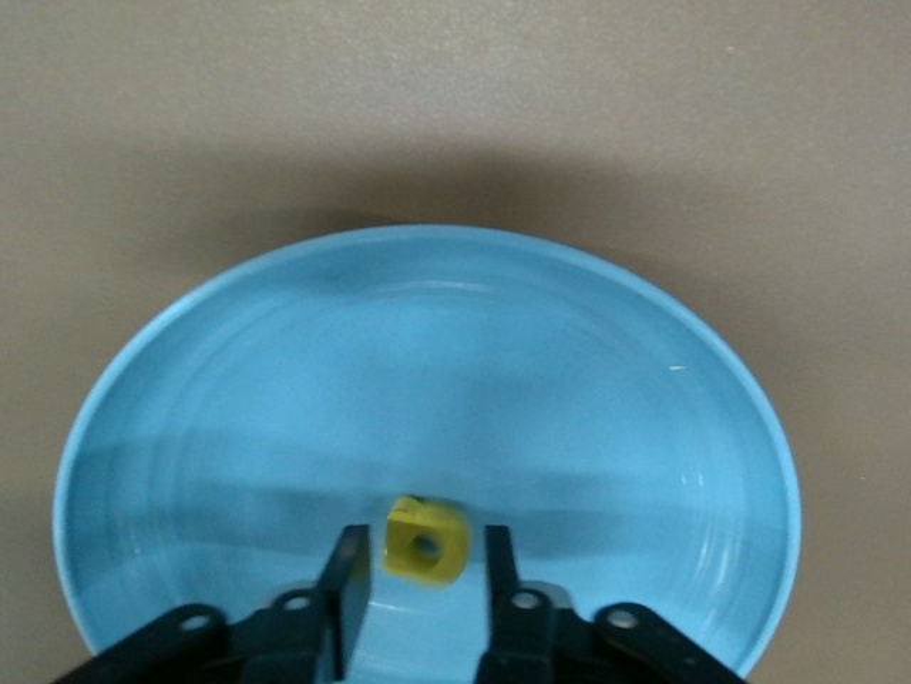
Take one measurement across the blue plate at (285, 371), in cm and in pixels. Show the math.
Actual span ≈ 17.8 cm
Edge pixels: (63, 455), (790, 455)
Span in pixels = 790 − 63 = 727 px
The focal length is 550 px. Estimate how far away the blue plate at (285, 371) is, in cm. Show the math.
Distance from the camera = focal length × actual span ÷ span in pixels = 550 × 17.8 ÷ 727 = 13.5 cm
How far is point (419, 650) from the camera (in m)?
0.181
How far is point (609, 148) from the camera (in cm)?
13.4
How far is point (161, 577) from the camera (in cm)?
15.8
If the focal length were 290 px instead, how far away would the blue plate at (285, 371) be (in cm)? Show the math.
Distance from the camera = focal length × actual span ÷ span in pixels = 290 × 17.8 ÷ 727 = 7.1 cm
